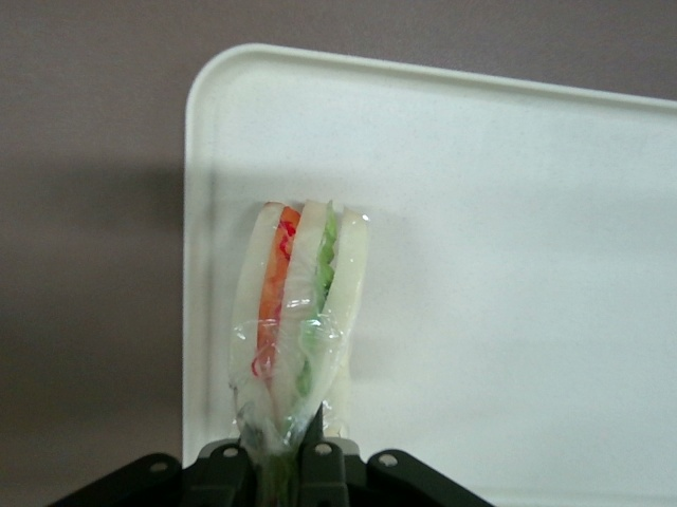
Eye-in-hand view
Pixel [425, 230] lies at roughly 224 millimeters from the camera.
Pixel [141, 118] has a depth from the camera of 200 millimeters.
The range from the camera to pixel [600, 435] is 265 millimeters.
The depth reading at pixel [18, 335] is 226 millimeters.
